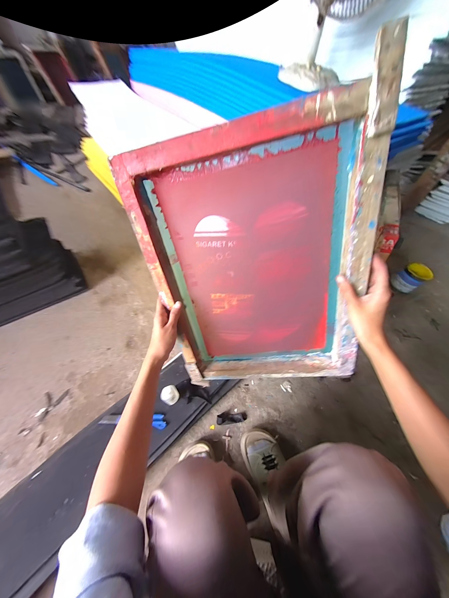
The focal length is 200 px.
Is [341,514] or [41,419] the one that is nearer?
[341,514]

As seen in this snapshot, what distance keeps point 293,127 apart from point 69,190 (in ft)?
5.498

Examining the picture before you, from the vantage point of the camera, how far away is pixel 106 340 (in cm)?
75.6

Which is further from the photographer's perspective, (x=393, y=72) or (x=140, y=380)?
(x=140, y=380)

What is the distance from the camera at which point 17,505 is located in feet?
1.531

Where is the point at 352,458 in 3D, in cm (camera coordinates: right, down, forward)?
(16.5, 20.7, 26.5)

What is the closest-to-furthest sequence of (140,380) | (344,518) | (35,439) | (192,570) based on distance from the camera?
1. (344,518)
2. (140,380)
3. (192,570)
4. (35,439)

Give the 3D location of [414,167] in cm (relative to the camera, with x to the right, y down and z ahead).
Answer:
(119.2, -82.5, 128.3)

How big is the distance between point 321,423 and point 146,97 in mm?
1895

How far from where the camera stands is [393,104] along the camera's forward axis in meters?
0.209

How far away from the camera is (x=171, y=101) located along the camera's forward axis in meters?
1.257

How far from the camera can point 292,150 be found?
0.281m

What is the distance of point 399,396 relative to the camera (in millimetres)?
299

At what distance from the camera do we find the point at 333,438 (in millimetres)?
638

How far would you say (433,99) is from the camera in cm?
63.5

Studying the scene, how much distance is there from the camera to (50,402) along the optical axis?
2.075 feet

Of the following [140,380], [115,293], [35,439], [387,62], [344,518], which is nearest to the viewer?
[387,62]

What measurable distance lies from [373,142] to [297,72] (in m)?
0.570

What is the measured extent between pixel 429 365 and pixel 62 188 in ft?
7.206

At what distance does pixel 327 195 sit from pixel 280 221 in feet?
0.236

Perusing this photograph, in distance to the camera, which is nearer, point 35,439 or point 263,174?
point 263,174

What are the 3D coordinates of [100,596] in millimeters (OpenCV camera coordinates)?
(-107, 258, 177)

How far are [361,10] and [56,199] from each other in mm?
1623
